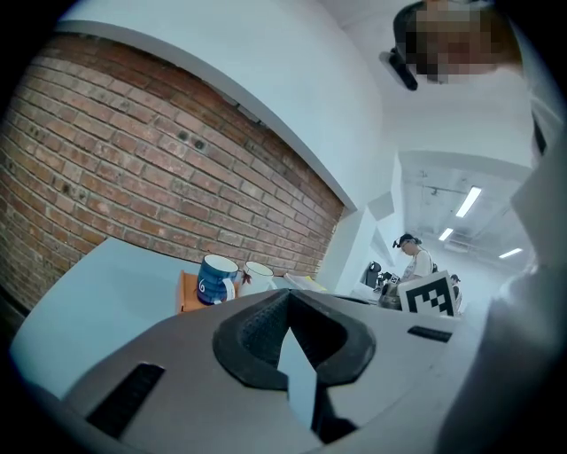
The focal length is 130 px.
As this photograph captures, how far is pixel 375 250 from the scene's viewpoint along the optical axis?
2098 millimetres

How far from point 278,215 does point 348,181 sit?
1.711ft

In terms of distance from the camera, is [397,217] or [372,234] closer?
[372,234]

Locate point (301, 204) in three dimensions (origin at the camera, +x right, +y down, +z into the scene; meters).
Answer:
(0.097, -0.127, 0.778)

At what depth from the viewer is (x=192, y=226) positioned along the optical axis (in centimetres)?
45.4

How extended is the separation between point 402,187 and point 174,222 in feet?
11.623

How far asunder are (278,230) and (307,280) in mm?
424

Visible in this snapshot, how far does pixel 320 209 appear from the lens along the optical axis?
0.896 m

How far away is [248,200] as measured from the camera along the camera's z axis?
0.576 meters

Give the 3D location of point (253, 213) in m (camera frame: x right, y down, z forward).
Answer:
(-0.144, -0.058, 0.604)

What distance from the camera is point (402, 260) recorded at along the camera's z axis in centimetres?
343.5

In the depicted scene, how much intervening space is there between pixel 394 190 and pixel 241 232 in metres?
1.208

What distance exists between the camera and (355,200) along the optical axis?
909 millimetres

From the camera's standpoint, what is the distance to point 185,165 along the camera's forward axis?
39.3 centimetres

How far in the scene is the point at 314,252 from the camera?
95.6 centimetres

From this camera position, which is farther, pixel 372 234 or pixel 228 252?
pixel 372 234

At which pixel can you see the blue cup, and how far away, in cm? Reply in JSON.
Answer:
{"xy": [215, 277], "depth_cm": 21.5}
